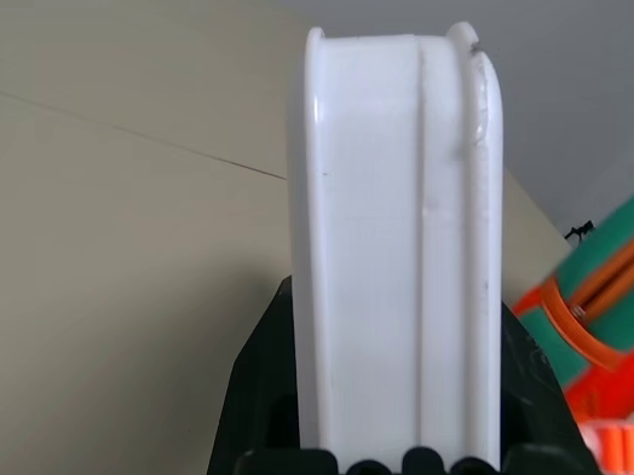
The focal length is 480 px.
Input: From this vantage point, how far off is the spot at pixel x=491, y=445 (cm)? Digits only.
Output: 6.3
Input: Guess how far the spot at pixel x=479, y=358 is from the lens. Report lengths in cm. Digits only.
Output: 6.3
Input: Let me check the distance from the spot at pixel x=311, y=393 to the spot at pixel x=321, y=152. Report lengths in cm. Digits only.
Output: 3.3
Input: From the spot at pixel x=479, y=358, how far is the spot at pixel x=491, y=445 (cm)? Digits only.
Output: 1.2
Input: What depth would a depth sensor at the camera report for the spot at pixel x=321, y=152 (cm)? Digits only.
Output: 6.4
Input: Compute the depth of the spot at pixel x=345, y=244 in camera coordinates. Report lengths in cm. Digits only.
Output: 6.3
